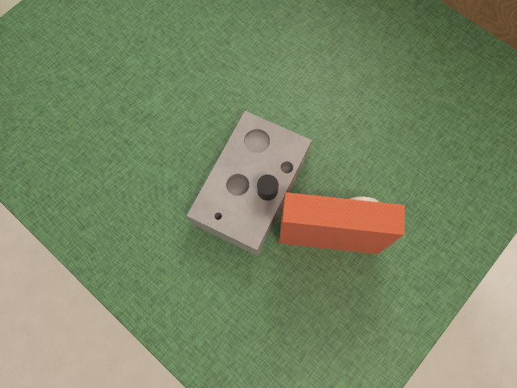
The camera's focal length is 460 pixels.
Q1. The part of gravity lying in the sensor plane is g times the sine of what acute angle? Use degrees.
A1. 18 degrees

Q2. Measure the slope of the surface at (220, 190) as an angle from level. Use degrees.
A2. 0 degrees

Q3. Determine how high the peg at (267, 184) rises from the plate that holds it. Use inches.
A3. 1 in

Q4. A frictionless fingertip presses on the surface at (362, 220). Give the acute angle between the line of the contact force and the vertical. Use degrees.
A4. 0 degrees

